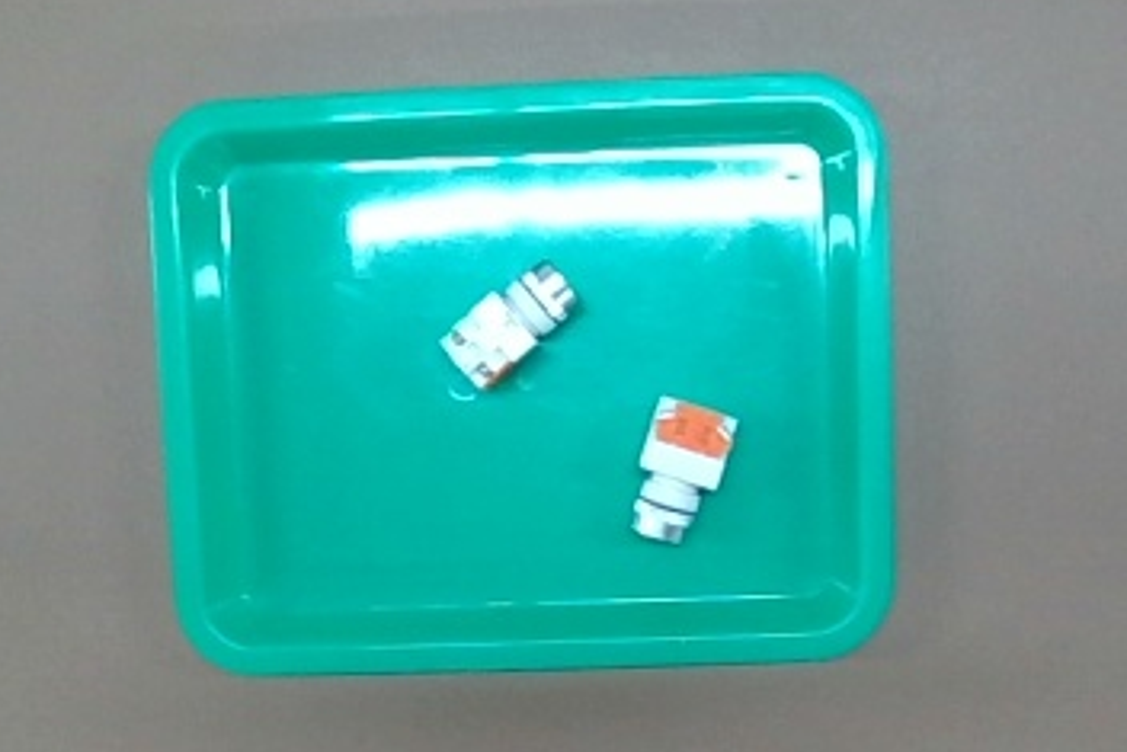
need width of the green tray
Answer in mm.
329 millimetres
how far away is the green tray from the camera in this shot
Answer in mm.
597 millimetres
